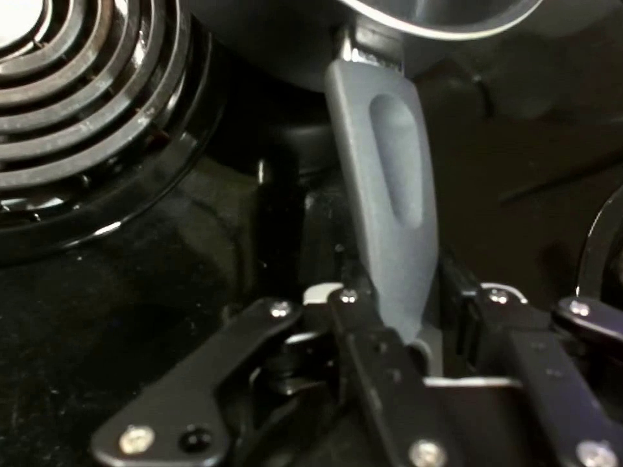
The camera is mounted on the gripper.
Q: Who is nearer to the camera, the surface at (339,94) or the surface at (45,281)?
A: the surface at (339,94)
Q: Quick one: depth of the surface at (141,203)? Round it.
A: approximately 23 centimeters
Q: Would you say the surface at (188,22) sits under 10 centimeters away from the camera?
A: no
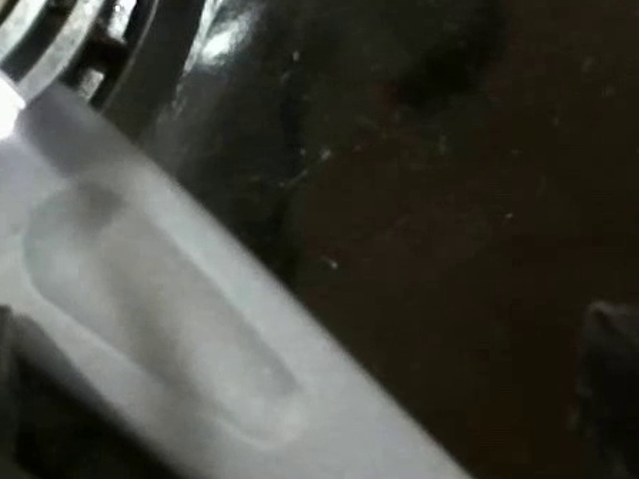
Q: Who is nearer to the camera, the surface at (431,254) or the surface at (74,4)?
A: the surface at (74,4)
Q: Quick one: depth of the surface at (569,178)? Round it.
A: approximately 31 centimeters
Q: Would you say the surface at (136,26) sits under 60 centimeters away from the camera?
A: yes
